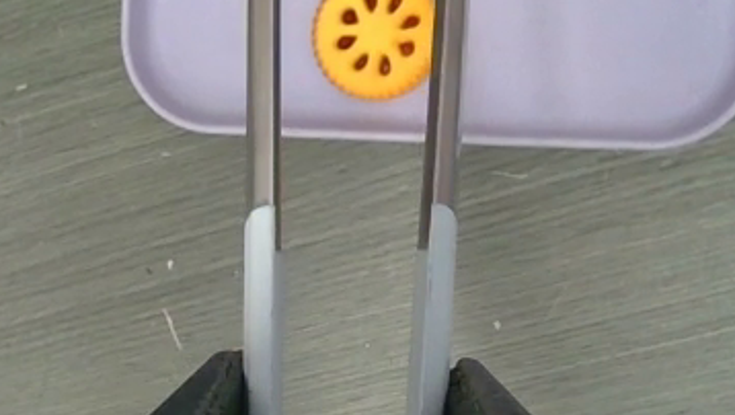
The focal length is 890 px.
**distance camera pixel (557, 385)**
Approximately 0.314 m.

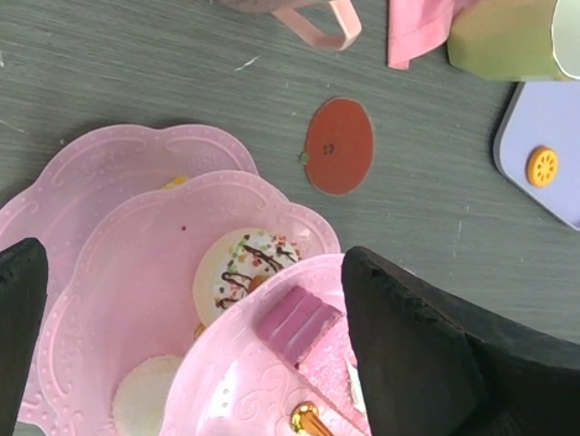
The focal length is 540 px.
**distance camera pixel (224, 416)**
Approximately 0.215 m.

